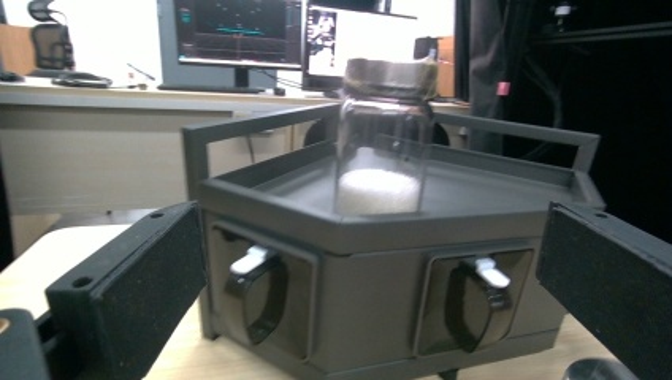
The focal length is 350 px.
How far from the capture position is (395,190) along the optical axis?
21.6 centimetres

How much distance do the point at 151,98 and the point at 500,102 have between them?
1450 millimetres

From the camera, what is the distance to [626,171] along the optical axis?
4.104 feet

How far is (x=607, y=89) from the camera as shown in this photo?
128.4 cm

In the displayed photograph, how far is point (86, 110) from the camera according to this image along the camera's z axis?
1.316m

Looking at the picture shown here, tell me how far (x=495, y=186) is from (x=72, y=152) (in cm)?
156.6

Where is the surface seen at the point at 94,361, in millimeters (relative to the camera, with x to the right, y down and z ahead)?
(-41, 29, 57)

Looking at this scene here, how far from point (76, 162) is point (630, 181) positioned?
2103 millimetres

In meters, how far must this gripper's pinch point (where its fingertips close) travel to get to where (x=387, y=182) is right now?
0.104

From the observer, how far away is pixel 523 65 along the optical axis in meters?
1.467

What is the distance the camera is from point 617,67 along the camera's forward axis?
124.8 cm

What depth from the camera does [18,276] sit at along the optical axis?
1.250 feet

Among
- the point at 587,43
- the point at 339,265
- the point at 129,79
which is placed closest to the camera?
the point at 339,265

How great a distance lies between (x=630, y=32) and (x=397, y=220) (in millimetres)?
1371

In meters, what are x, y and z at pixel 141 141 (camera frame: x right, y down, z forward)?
(-0.803, -0.203, 1.418)

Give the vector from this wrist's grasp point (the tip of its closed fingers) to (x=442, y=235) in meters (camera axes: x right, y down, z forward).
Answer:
(0.057, 0.020, 0.099)

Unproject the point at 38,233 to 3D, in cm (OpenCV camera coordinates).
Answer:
(-140.1, 20.2, 161.1)

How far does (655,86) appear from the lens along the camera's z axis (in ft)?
3.745

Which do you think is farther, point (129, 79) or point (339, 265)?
point (129, 79)

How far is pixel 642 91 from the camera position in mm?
1181

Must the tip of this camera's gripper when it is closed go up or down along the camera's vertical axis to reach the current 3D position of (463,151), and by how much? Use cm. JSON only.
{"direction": "up", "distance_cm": 5.5}

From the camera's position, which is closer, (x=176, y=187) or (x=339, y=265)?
(x=339, y=265)

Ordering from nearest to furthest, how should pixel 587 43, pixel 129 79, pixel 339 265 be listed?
pixel 339 265
pixel 587 43
pixel 129 79

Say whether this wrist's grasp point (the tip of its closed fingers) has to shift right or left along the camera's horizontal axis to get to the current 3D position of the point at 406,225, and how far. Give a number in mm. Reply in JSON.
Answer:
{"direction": "right", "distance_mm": 32}

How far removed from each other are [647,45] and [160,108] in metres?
1.766

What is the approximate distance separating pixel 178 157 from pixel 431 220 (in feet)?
4.870

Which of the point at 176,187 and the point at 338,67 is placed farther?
the point at 338,67
